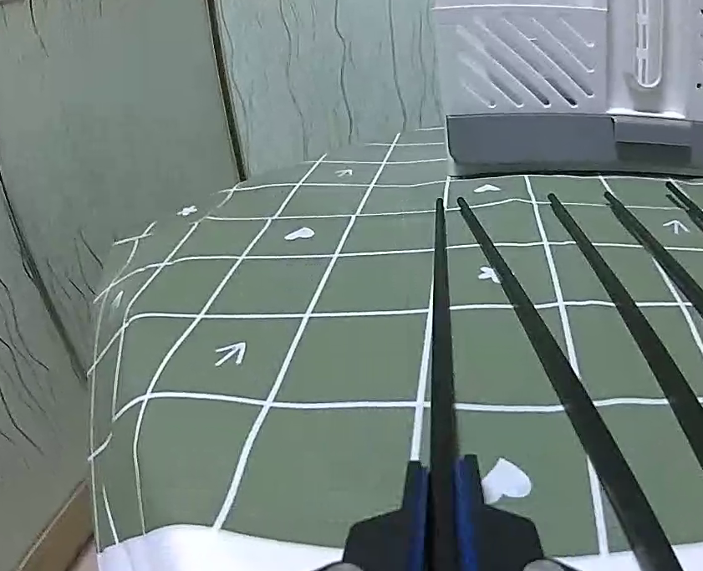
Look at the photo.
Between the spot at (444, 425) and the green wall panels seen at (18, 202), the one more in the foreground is the spot at (444, 425).
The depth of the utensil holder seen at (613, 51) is 26.2 centimeters.
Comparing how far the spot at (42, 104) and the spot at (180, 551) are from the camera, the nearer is the spot at (180, 551).
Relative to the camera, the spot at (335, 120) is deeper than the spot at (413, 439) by 65.1 centimeters.
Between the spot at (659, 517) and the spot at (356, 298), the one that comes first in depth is the spot at (659, 517).
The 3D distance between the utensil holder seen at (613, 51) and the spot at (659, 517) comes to 27.4 centimeters.
